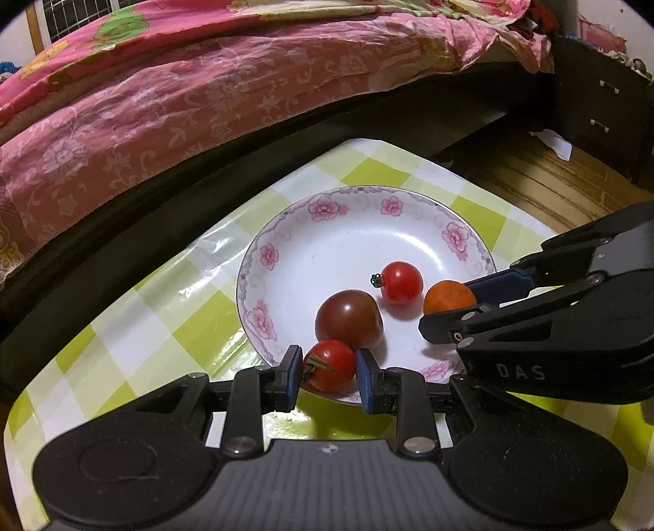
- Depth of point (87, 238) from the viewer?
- Measured from the camera, point (87, 238) is 20.8 cm away.
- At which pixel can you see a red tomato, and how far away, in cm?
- (330, 365), 14.5 cm
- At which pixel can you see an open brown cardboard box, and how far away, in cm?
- I can't tell, because I don't see any open brown cardboard box.
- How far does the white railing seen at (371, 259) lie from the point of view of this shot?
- No white railing in view, so I can't say.
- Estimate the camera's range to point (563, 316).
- Point (563, 316) lies at roughly 7.4 cm from the camera.
